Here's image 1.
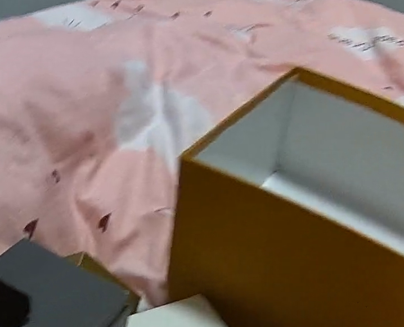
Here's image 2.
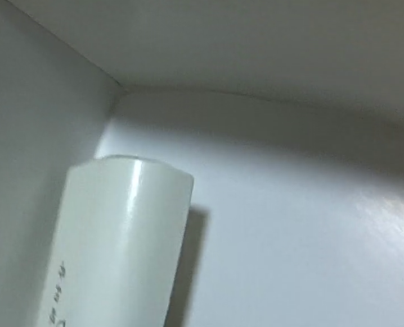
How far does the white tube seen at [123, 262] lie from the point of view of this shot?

~120 millimeters

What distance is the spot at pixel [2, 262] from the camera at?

~168 millimeters

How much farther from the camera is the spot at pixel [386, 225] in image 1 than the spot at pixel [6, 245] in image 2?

218 millimeters

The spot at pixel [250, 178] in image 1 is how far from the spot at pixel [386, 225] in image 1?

~149 millimeters

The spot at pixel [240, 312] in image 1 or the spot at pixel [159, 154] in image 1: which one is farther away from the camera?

The spot at pixel [159, 154] in image 1

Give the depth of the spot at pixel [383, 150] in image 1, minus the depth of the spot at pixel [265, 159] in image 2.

192 millimeters

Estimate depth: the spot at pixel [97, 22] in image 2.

~151 millimeters

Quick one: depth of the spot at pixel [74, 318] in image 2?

~120 millimeters

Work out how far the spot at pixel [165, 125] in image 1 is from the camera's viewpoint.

~436 millimeters

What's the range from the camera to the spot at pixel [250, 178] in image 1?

~369 millimeters

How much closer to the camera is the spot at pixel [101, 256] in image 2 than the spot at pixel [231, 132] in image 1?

162 millimeters

